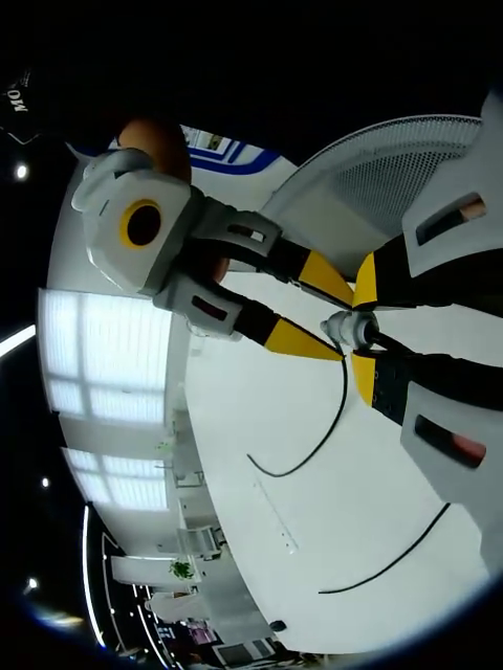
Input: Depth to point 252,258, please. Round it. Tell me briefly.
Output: That's 14 centimeters.
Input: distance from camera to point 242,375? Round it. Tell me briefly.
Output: Estimated at 76 centimeters.
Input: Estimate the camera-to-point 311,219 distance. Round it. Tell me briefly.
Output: Somewhere near 32 centimeters.
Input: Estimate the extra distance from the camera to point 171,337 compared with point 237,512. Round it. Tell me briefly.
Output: About 193 centimeters.
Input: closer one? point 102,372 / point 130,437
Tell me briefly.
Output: Point 102,372, it seems.
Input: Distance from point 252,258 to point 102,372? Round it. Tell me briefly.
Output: About 306 centimeters.
